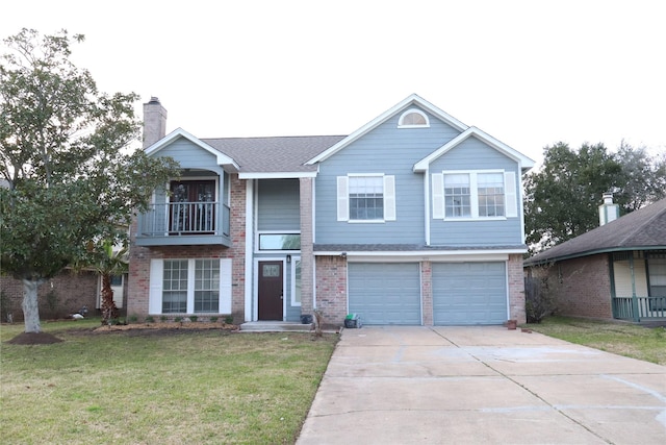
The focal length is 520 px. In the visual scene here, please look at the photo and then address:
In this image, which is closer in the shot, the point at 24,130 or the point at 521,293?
the point at 24,130

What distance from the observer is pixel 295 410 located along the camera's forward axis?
5.96 m

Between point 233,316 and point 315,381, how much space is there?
8.99m

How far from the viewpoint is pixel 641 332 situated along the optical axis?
14008 mm

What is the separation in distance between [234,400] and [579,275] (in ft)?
57.4

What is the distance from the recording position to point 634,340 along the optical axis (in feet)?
40.8

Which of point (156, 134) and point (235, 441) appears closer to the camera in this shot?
point (235, 441)

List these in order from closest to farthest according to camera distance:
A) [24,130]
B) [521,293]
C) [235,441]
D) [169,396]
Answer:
[235,441]
[169,396]
[24,130]
[521,293]

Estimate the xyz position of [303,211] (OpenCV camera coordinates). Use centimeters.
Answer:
(-92, -35, 1603)

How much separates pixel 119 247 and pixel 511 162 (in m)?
16.5

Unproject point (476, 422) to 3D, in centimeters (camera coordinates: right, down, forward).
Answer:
(152, 213, 552)

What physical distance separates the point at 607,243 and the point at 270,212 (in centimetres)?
1135

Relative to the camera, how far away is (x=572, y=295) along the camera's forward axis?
20812mm

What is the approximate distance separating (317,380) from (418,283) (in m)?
9.27

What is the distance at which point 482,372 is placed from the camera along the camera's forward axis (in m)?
8.41

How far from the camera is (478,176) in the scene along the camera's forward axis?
650 inches

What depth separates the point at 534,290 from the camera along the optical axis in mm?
16875

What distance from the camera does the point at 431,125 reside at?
17188 mm

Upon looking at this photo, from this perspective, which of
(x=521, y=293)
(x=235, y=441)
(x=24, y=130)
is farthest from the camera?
(x=521, y=293)

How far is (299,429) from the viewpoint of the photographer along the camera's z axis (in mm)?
5297

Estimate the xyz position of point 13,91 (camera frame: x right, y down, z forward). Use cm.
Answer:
(-711, -291, 1152)

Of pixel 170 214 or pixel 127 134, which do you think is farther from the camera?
pixel 170 214

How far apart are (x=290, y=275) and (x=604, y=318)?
11.0 meters
